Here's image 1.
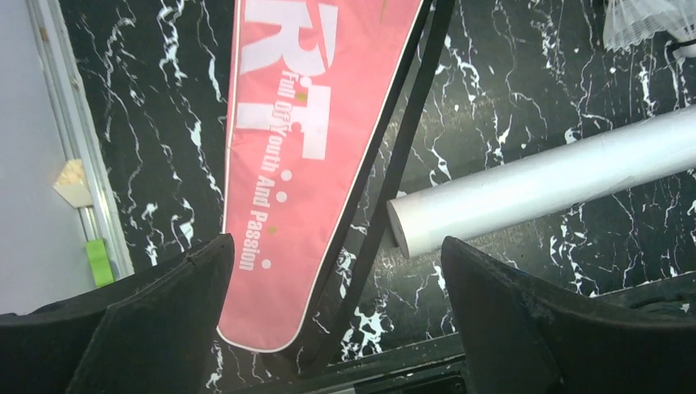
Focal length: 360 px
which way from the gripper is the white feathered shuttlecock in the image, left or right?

right

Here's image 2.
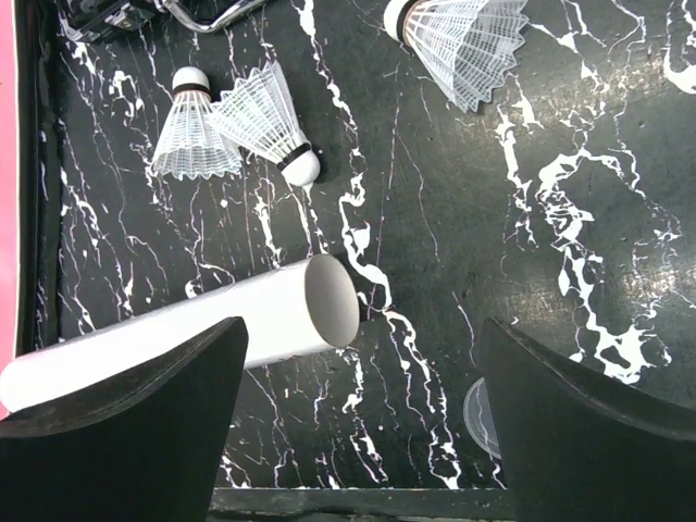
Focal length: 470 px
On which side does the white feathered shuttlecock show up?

left

